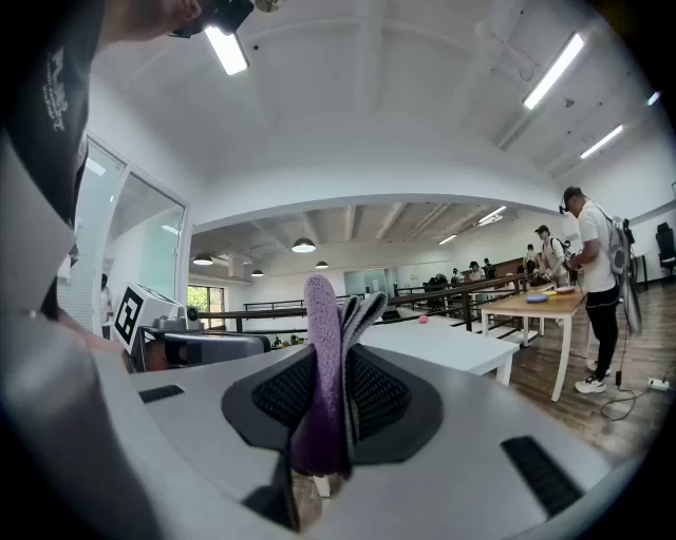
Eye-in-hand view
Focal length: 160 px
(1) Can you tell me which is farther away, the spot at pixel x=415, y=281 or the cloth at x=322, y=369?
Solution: spot at pixel x=415, y=281
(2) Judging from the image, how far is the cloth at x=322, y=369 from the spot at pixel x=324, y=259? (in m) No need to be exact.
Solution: 6.7
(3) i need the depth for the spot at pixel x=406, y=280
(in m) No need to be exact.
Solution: 6.5
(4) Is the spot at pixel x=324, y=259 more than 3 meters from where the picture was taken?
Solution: yes
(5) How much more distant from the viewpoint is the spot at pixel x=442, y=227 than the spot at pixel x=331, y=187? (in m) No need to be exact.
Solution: 4.2
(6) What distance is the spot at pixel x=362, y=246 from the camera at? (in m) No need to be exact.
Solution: 6.9
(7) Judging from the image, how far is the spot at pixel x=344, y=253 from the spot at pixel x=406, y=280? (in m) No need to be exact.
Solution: 2.9
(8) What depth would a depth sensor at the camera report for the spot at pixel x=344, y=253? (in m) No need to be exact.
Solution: 6.8
